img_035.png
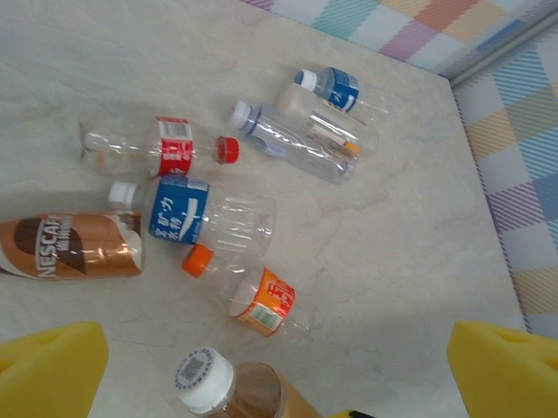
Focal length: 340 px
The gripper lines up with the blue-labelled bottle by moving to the left.
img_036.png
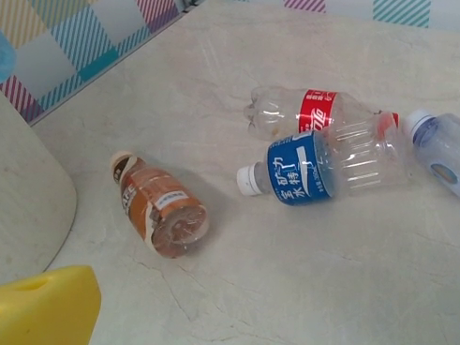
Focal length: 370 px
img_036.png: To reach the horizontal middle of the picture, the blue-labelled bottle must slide left.
